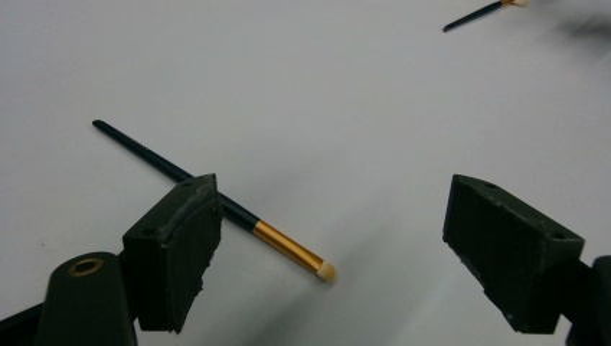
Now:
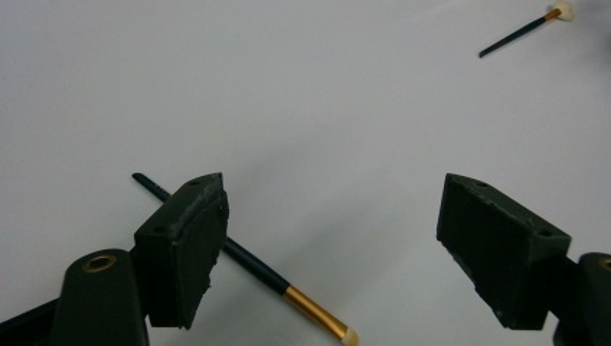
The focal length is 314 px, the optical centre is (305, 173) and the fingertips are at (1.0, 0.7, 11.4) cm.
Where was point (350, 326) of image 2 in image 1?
[328, 261]
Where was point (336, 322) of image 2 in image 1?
[311, 255]
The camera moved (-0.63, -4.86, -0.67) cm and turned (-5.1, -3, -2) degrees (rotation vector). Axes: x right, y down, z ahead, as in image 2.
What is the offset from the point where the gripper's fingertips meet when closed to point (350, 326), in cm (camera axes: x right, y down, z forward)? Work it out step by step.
Same point in image 1: (328, 261)
Lens distortion: small
Corrected for the turn = (328, 261) rotated by (5.1, 3, 2) degrees = (341, 233)
Shift in y = 233 - 326 = -93 px
Pixels from centre = 233 - 173 = 60 px
Depth = (focal length × move down - pixels from centre × move ahead) / shift = (314 × (-4.86) - 60 × (-0.67)) / (-93) = (-1526.04 - (-40.2)) / (-93) = -1485.84 / (-93) = 16.0 cm
Right of the camera = (x - centre x) × depth / focal length = (350 - 305) × 16.0 / 314 = 2.3 cm
Down from the camera = (y - centre y) × depth / focal length = (326 - 173) × 16.0 / 314 = 7.8 cm
Offset = (right, down, depth) - fingertips = (2.3, 7.8, 16.0) - (1.0, 0.7, 11.4) = (1.3, 7.1, 4.6) cm
Is that point where the fingertips would close? no
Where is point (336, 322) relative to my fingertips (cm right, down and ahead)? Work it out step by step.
Same point in image 1: (311, 255)
Lens distortion: small
Corrected for the turn = (311, 255) rotated by (5.1, 3, 2) degrees = (325, 226)
Shift in y = 226 - 322 = -96 px
Pixels from centre = 226 - 173 = 53 px
Depth = (focal length × move down - pixels from centre × move ahead) / shift = (314 × (-4.86) - 53 × (-0.67)) / (-96) = (-1526.04 - (-35.51)) / (-96) = -1490.53 / (-96) = 15.5 cm
Right of the camera = (x - centre x) × depth / focal length = (336 - 305) × 15.5 / 314 = 1.5 cm
Down from the camera = (y - centre y) × depth / focal length = (322 - 173) × 15.5 / 314 = 7.4 cm
Offset = (right, down, depth) - fingertips = (1.5, 7.4, 15.5) - (1.0, 0.7, 11.4) = (0.5, 6.7, 4.1) cm
Is that point where the fingertips would close? no
